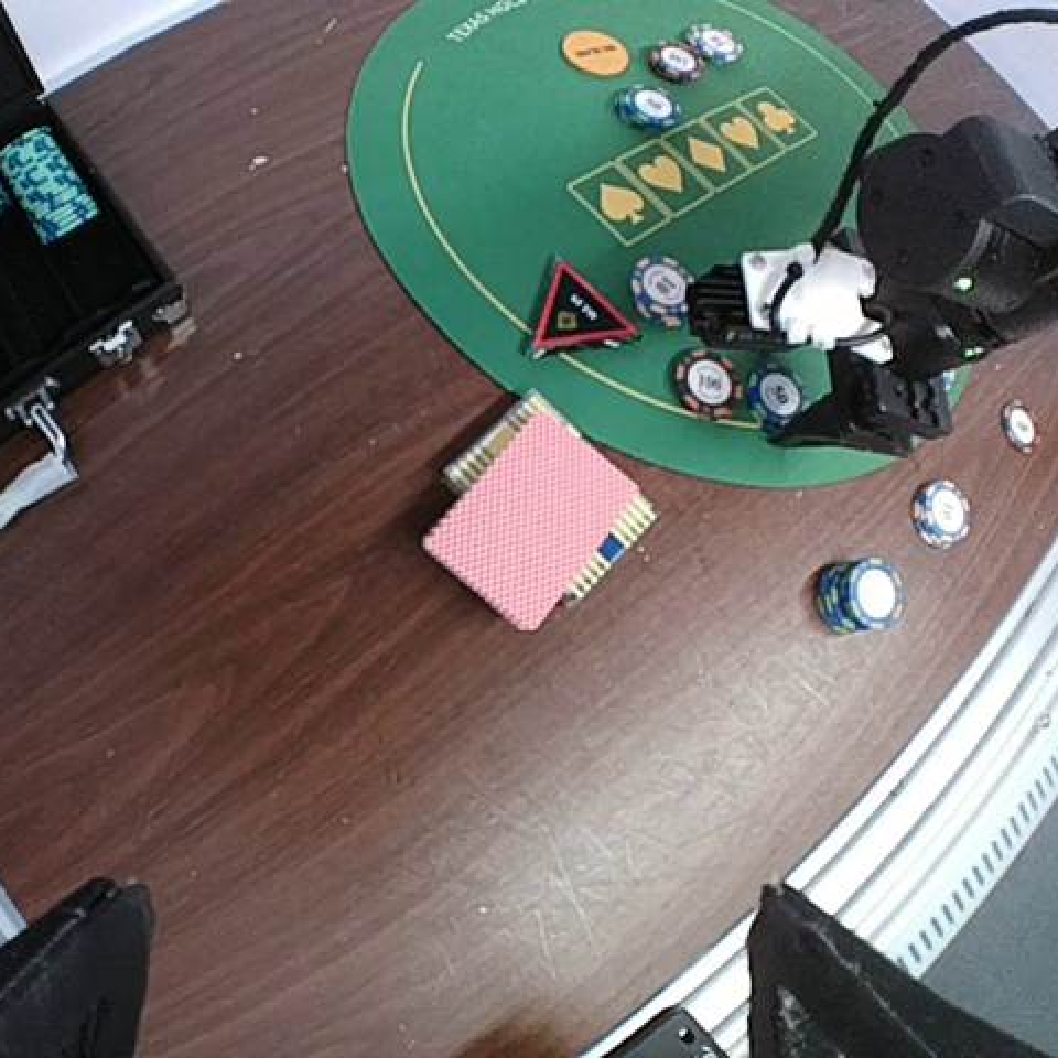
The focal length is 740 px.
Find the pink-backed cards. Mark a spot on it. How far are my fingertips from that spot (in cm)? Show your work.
Where the fingertips would meet: at (441, 935), depth ≈ 9.3 cm
Pink-backed cards: at (536, 512), depth ≈ 34.3 cm
Ahead = object depth − fingertip depth = 34.3 − 9.3 = 25.0 cm
Right of the fingertips ≈ 4.7 cm
Down from the fingertips ≈ -7.1 cm
Distance = √(ahead² + right² + down²) = √(25.0² + 4.7² + (-7.1)²) = 26.4 cm
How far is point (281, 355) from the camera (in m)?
0.390
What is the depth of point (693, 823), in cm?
35.3
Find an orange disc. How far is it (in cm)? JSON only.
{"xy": [594, 49], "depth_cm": 45.1}
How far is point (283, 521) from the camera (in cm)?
37.2
